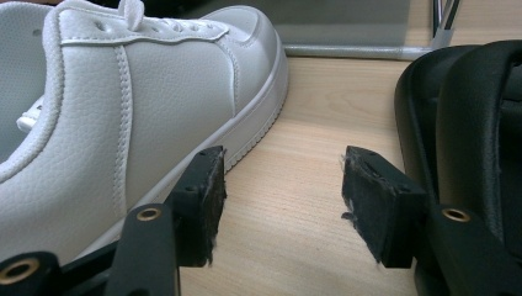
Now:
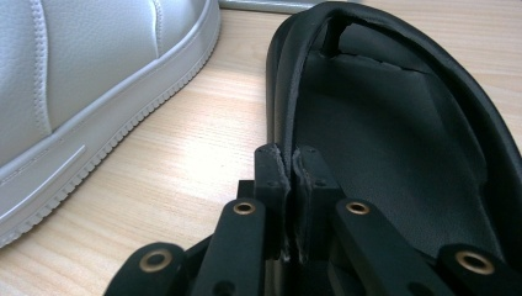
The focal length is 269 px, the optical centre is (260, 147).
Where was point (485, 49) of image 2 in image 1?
out of view
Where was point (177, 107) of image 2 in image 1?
[252, 170]
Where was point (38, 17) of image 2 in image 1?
[125, 88]
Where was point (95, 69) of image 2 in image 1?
[174, 137]
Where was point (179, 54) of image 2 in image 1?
[254, 111]
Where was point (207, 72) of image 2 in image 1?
[280, 127]
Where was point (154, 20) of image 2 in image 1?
[232, 76]
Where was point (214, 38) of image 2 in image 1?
[285, 89]
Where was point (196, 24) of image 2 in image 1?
[270, 76]
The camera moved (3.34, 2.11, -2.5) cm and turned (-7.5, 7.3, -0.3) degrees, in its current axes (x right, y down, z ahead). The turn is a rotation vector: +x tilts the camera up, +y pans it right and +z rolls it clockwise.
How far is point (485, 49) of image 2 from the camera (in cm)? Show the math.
In image 1: out of view, so can't triangulate
Estimated depth ~ 21.3 cm
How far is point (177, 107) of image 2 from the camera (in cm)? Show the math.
In image 1: (252, 170)
Lens distortion: small
Without the rotation = (252, 170) rotated by (7.5, -7.3, 0.3) degrees = (217, 135)
Shift in x = 217 - 177 = 40 px
Pixels from centre = 217 - 260 = -43 px
Depth = (focal length * move right - pixels from centre * move ahead) / shift = (269 * 3.34 - (-43) * (-2.5)) / 40 = (898.46 - 107.5) / 40 = 790.96 / 40 = 19.8 cm
